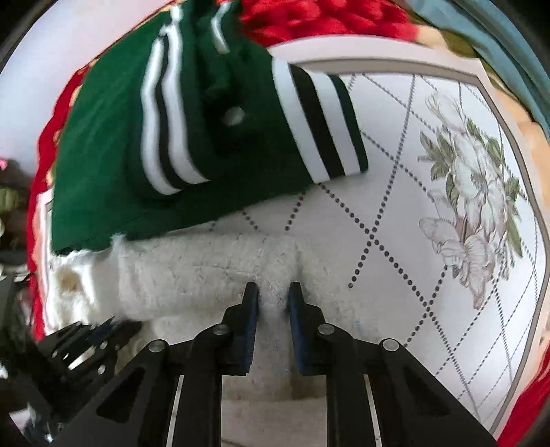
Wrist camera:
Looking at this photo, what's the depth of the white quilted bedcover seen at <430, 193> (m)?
0.143 metres
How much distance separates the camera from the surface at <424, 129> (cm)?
15.1 centimetres
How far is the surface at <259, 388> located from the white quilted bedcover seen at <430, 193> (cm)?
21.8 centimetres
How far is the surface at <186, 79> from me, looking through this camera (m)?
0.100 metres
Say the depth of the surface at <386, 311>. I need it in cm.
13.7 centimetres
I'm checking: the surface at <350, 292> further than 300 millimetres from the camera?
no
